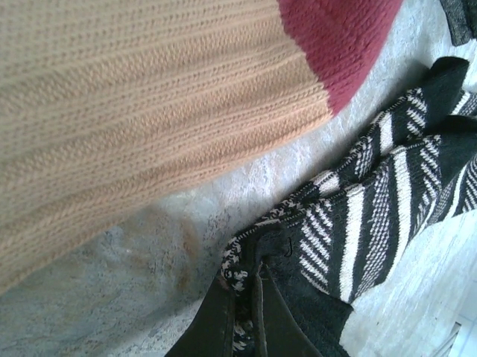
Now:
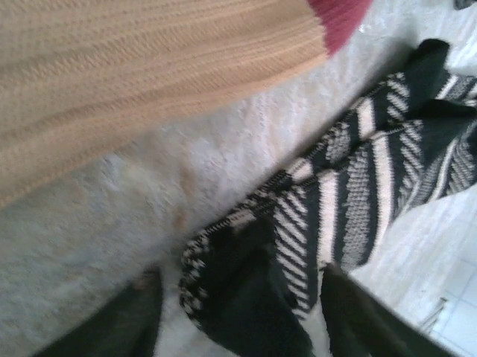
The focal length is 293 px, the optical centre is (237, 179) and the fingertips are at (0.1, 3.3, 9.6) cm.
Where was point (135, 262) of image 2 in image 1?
[136, 329]
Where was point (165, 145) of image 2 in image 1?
[167, 209]
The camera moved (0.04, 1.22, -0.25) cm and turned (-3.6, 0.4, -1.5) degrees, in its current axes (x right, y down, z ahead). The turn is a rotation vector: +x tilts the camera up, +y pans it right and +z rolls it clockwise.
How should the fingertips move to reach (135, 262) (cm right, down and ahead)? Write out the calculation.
Same point in image 1: (136, 329)
Lens distortion: small
Corrected for the turn = (136, 329) rotated by (3.6, -0.4, 1.5) degrees = (133, 304)
Disparity in y = 304 - 262 = 42 px
Pixels from centre = 304 - 179 = 125 px
Depth = (focal length * move down - pixels from centre * move ahead) / disparity = (293 * 1.22 - 125 * (-0.25)) / 42 = (357.46 - (-31.25)) / 42 = 388.71 / 42 = 9.3 cm
Right of the camera = (x - centre x) * depth / focal length = (135 - 237) * 9.3 / 293 = -3.2 cm
Down from the camera = (y - centre y) * depth / focal length = (262 - 179) * 9.3 / 293 = 2.6 cm
Offset = (right, down, depth) - fingertips = (-3.2, 2.6, 9.3) - (0.1, 3.3, 9.6) = (-3.3, -0.7, -0.3) cm
Would closing now pinch that exact spot? maybe
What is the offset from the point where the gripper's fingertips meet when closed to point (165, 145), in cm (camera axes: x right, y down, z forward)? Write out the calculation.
Same point in image 1: (167, 209)
Lens distortion: small
Corrected for the turn = (167, 209) rotated by (3.6, -0.4, 1.5) degrees = (165, 189)
Disparity in y = 189 - 145 = 44 px
Pixels from centre = 189 - 179 = 10 px
Depth = (focal length * move down - pixels from centre * move ahead) / disparity = (293 * 1.22 - 10 * (-0.25)) / 44 = (357.46 - (-2.5)) / 44 = 359.96 / 44 = 8.2 cm
Right of the camera = (x - centre x) * depth / focal length = (165 - 237) * 8.2 / 293 = -2.0 cm
Down from the camera = (y - centre y) * depth / focal length = (145 - 179) * 8.2 / 293 = -1.0 cm
Offset = (right, down, depth) - fingertips = (-2.0, -1.0, 8.2) - (0.1, 3.3, 9.6) = (-2.1, -4.3, -1.4) cm
Would closing now pinch that exact spot? no
